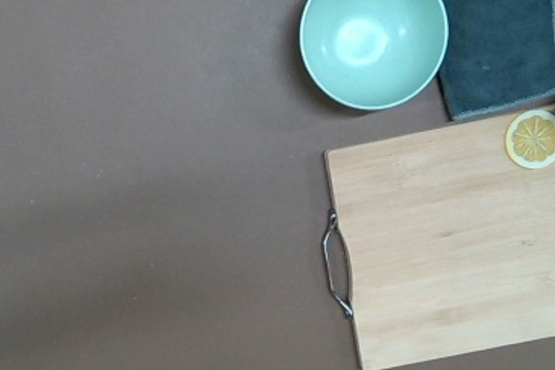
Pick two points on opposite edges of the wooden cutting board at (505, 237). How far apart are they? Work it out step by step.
True size ≈ 23.6 cm
Edges: (483, 120), (526, 342)
Apparent size = √((526 − 483)² + (342 − 120)²) = 226 px
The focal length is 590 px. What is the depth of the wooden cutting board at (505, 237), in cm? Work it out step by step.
Depth = focal length × true size / apparent size = 590 × 23.6 / 226 = 61.6 cm
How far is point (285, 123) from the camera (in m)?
0.58
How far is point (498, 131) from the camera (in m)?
0.58
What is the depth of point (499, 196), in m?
0.58
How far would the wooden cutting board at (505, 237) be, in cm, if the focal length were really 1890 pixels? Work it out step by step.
Depth = focal length × true size / apparent size = 1890 × 23.6 / 226 = 197.4 cm
